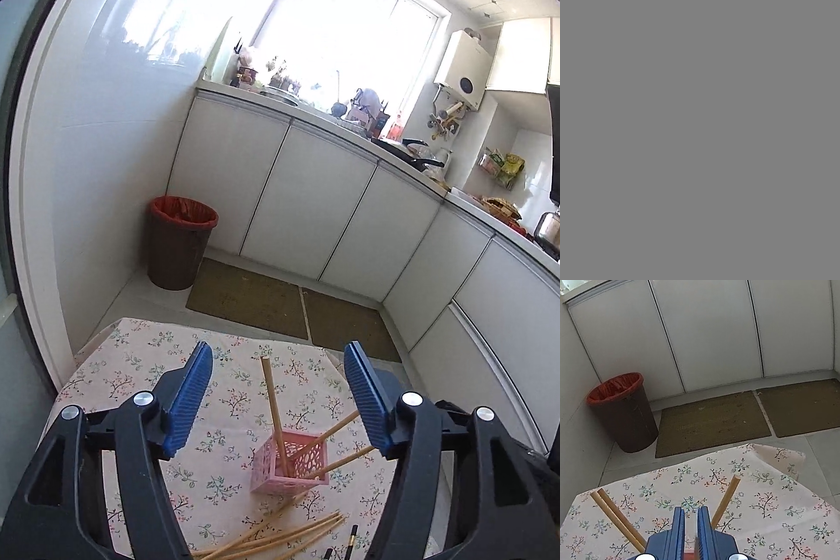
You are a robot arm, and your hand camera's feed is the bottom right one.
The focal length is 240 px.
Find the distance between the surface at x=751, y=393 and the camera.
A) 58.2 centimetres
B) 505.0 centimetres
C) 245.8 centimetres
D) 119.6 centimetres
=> D
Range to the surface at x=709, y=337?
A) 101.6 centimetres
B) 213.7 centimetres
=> A
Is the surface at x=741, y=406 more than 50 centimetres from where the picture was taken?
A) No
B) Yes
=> B
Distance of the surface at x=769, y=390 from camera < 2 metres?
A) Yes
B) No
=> A
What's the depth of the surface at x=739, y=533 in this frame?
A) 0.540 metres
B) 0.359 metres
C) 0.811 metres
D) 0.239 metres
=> B
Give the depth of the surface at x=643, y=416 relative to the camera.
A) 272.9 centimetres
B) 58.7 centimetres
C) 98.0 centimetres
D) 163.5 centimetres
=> C
